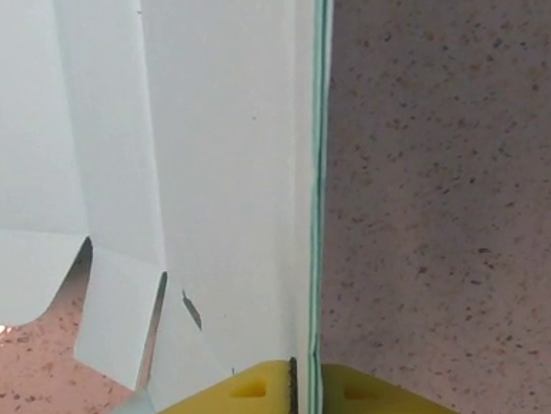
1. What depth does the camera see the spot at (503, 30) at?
around 250 millimetres
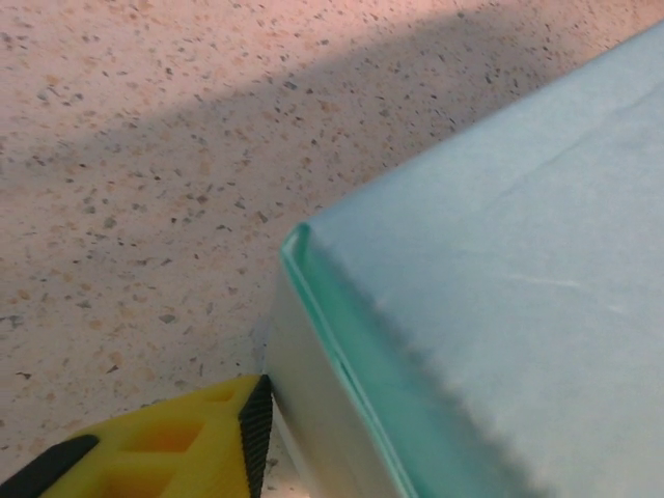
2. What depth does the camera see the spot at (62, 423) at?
around 109 millimetres
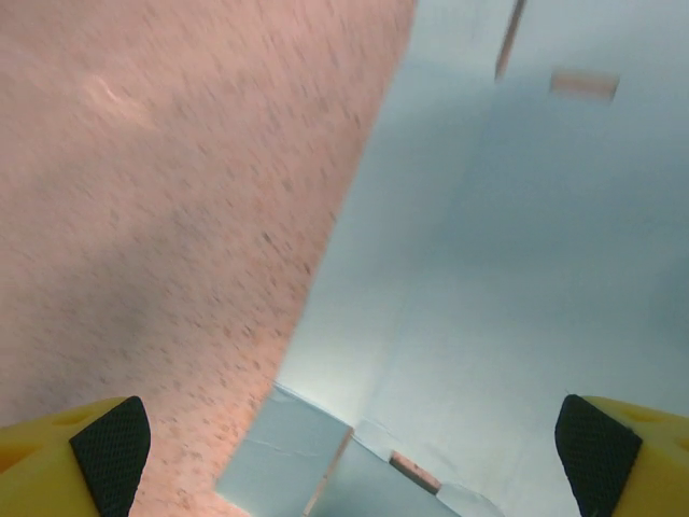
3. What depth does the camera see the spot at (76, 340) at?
around 285 millimetres
